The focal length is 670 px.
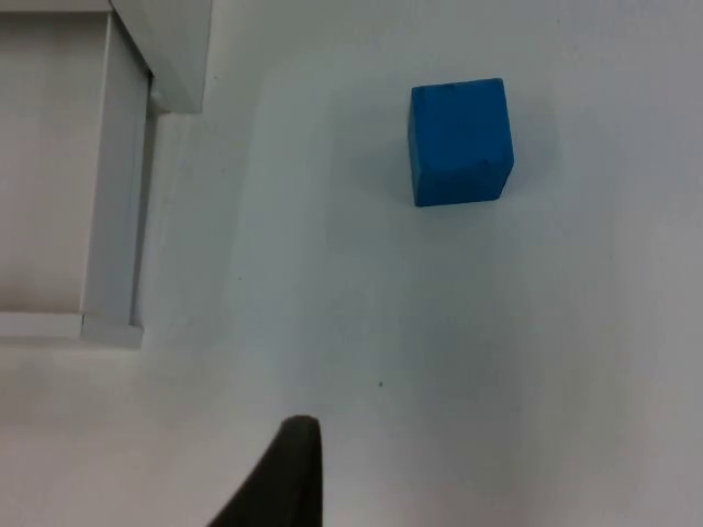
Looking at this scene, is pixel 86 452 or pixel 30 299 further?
pixel 30 299

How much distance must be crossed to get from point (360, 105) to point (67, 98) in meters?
0.183

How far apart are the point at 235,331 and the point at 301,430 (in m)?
0.272

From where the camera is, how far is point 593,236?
381mm

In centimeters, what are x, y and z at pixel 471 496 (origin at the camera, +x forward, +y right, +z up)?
(34.2, 6.2, -10.9)

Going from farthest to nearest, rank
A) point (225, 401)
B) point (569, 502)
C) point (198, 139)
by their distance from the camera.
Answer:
point (198, 139) → point (225, 401) → point (569, 502)

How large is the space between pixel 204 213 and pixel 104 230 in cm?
7.1

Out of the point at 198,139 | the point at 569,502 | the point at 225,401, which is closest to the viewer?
the point at 569,502

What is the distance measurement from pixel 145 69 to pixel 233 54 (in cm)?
7.0

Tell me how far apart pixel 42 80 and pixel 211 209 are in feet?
0.463

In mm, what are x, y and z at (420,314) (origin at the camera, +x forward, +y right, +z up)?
(372, 39, -18)

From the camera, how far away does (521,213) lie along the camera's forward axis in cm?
38.8

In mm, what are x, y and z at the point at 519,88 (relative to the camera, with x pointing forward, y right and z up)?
(413, 103, 119)

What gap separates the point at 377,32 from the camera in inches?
16.97

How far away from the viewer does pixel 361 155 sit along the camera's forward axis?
0.405 metres

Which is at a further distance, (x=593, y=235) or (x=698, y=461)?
(x=593, y=235)

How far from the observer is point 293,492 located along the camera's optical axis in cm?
8.9

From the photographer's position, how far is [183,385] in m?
0.367

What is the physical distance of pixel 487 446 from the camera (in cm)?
34.9

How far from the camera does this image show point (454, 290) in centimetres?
37.6

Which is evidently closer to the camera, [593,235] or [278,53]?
[593,235]

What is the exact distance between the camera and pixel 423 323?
0.371 metres

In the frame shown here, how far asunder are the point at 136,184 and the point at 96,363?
103mm
